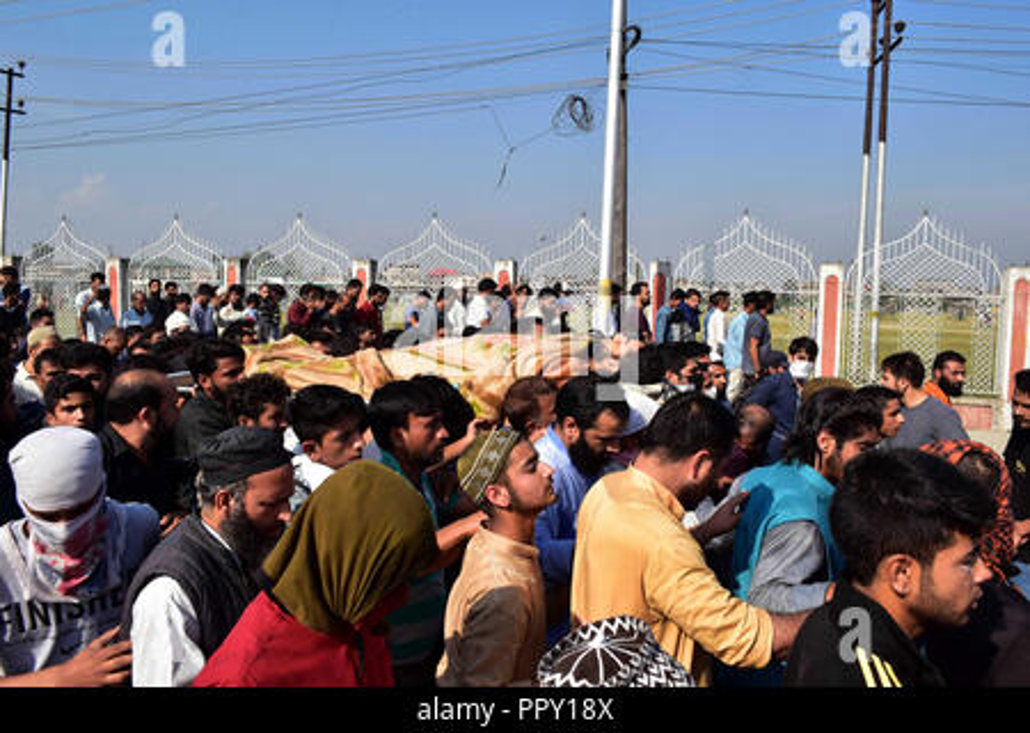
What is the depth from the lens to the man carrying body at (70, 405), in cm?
392.0
